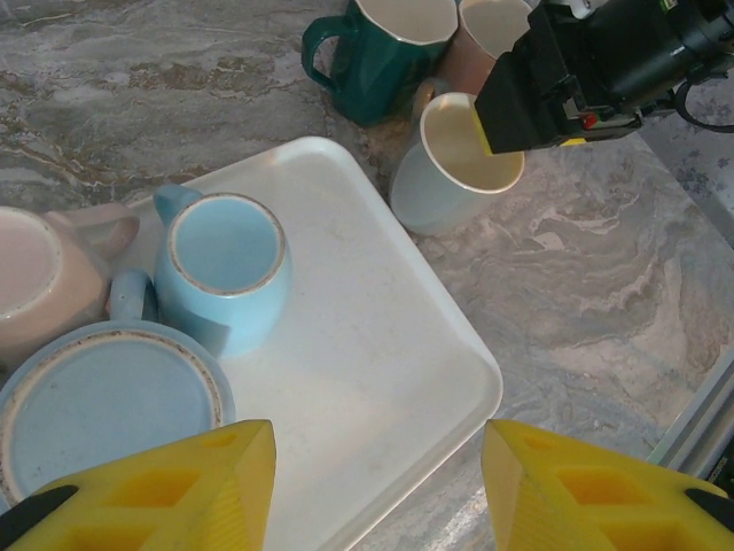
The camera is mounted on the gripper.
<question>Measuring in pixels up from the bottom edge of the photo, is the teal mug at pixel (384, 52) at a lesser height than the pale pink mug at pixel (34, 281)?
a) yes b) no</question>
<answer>b</answer>
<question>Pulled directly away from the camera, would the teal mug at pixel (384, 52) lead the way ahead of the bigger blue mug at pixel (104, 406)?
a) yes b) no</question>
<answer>a</answer>
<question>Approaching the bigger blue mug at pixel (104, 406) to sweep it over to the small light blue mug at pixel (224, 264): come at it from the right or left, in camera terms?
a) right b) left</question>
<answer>b</answer>
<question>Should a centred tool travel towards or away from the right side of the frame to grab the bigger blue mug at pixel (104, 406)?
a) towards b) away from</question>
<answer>b</answer>
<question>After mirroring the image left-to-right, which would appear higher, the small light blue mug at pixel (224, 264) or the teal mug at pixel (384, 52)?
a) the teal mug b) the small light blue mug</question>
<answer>a</answer>
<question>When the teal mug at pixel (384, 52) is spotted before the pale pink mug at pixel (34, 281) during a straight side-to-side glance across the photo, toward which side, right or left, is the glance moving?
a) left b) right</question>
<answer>a</answer>
